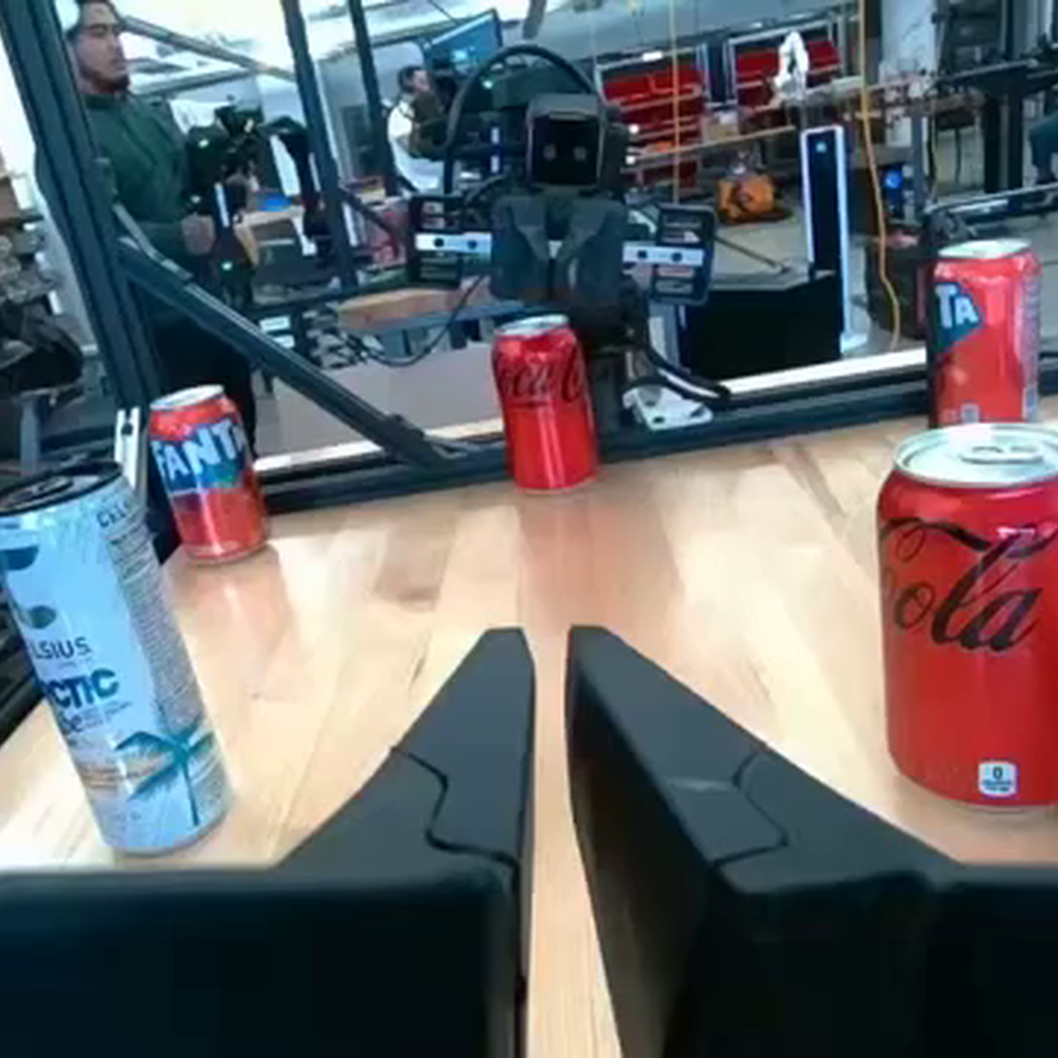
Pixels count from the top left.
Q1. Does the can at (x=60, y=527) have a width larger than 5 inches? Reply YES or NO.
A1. NO

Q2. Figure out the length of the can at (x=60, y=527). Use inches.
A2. Roughly 6.3 inches.

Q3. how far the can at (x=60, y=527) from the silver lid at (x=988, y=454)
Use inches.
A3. Estimated: 12.5 inches.

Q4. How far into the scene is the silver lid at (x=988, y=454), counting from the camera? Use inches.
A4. 12.0 inches, roughly.

